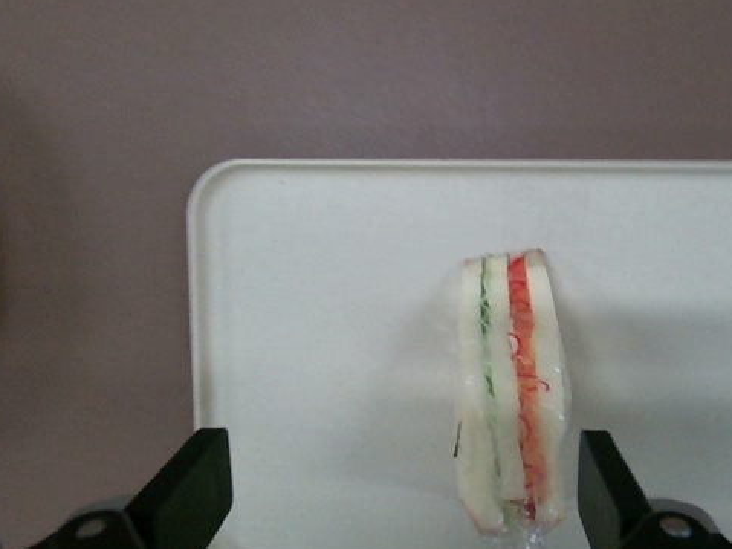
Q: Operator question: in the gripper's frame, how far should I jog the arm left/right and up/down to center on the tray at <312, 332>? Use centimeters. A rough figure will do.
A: 7 centimeters left / 3 centimeters down.
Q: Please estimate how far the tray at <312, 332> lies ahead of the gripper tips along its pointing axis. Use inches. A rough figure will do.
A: About 8 inches.
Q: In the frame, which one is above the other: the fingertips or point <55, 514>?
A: The fingertips.
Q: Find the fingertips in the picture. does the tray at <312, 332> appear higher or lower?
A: Higher.
